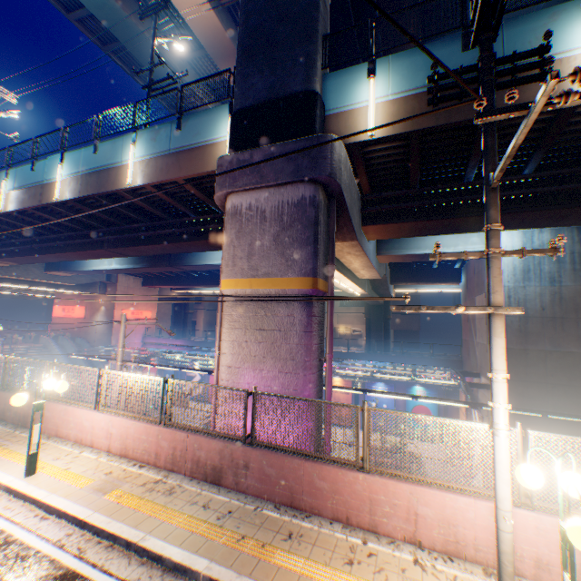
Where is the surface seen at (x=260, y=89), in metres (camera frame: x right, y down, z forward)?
(-0.97, -6.61, 9.55)

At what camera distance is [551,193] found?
380 inches

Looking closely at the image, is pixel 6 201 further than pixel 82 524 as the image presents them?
Yes

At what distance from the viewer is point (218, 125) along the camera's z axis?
10945 millimetres

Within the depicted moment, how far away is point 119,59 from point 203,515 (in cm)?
3234

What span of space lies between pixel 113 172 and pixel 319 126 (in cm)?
976

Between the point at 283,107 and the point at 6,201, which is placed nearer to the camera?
the point at 283,107

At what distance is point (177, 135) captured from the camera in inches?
461

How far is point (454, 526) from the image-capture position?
4898mm

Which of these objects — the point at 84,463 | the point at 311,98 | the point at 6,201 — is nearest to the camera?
the point at 84,463

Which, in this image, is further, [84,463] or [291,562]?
[84,463]

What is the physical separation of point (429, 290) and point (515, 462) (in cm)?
2938

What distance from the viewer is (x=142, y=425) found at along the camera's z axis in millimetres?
7730

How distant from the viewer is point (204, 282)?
3538 cm

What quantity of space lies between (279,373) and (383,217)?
7.50 meters

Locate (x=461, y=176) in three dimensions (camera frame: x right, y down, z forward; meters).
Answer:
(6.31, -4.20, 10.71)

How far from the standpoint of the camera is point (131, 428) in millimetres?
7867

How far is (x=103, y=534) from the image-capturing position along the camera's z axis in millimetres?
5250

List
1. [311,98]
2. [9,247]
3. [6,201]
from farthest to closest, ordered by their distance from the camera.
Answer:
[9,247] > [6,201] > [311,98]

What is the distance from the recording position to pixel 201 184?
41.4 feet

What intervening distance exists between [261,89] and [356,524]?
11936mm

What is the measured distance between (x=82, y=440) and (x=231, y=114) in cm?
1179

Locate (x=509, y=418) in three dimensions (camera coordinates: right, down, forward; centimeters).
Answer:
(1033, 601, 1369)
